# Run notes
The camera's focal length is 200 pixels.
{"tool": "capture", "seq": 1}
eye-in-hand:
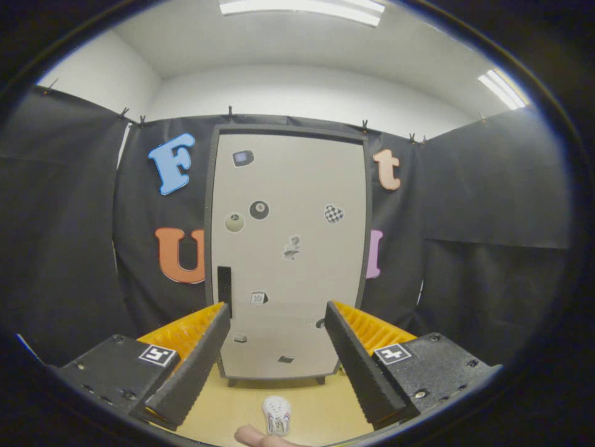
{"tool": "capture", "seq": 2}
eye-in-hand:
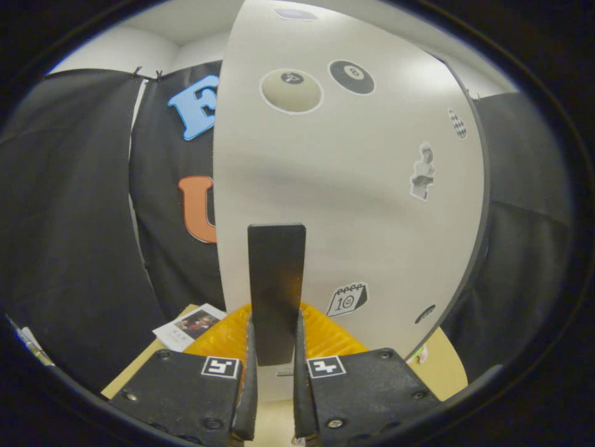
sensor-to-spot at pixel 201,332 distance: 472 mm.
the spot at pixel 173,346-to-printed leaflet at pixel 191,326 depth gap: 103 mm.
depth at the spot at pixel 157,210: 682 mm.
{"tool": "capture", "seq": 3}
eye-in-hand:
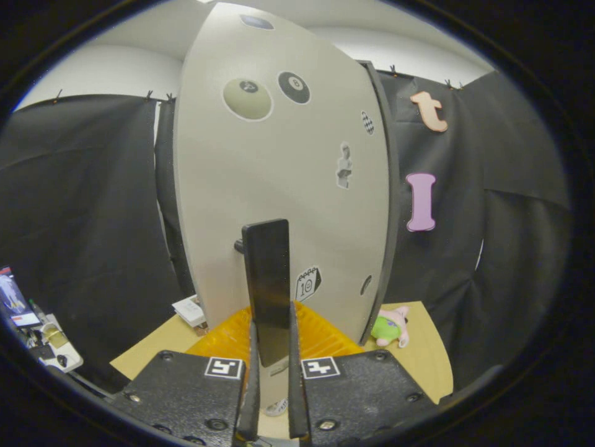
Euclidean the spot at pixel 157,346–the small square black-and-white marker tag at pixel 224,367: 792 mm.
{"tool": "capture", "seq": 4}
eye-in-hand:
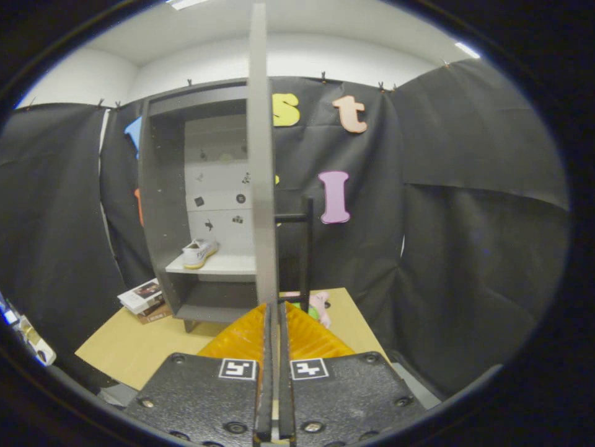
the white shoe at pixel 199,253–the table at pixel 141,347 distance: 515 mm.
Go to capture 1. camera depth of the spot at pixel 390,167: 971 mm.
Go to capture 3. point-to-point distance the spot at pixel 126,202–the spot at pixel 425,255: 1514 mm.
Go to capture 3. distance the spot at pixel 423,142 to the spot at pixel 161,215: 1407 mm.
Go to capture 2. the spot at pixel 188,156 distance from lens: 668 mm.
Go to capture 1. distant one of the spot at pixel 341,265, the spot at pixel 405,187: The spot at pixel 405,187.
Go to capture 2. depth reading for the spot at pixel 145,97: 562 mm.
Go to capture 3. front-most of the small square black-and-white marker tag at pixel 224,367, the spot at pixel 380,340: The small square black-and-white marker tag at pixel 224,367.
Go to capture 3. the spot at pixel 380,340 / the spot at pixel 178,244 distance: 1112 mm.
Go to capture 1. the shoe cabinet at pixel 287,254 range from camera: 435 mm.
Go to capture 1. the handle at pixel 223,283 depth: 410 mm.
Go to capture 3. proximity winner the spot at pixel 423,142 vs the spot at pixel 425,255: The spot at pixel 423,142.
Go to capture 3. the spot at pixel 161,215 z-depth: 932 mm.
